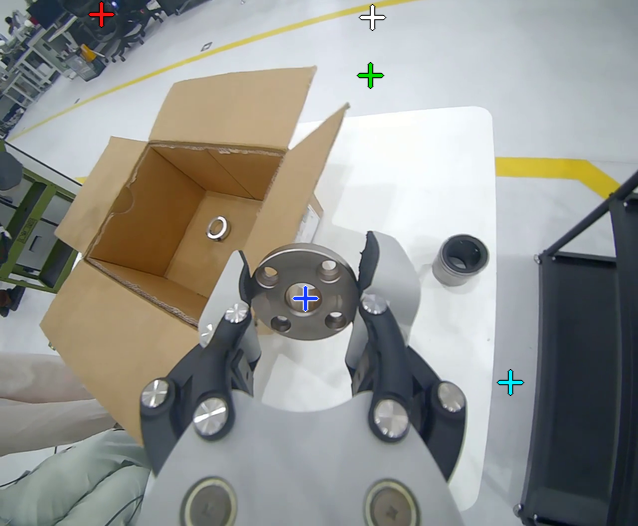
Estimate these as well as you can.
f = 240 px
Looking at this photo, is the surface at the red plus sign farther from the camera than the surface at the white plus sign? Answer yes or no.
Yes.

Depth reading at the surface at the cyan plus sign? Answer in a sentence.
Relative to the camera, the surface at the cyan plus sign sits at a depth of 70 centimeters.

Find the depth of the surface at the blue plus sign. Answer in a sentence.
From the viewpoint of this photo, the surface at the blue plus sign is 12 centimeters away.

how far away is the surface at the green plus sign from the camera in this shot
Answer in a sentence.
In camera coordinates, the surface at the green plus sign has a depth of 139 centimeters.

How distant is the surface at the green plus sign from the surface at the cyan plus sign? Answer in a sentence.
The 3D distance between the surface at the cyan plus sign and the surface at the green plus sign comes to 166 centimeters.

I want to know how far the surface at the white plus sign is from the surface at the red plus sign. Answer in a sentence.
The surface at the white plus sign and the surface at the red plus sign are 403 centimeters apart.

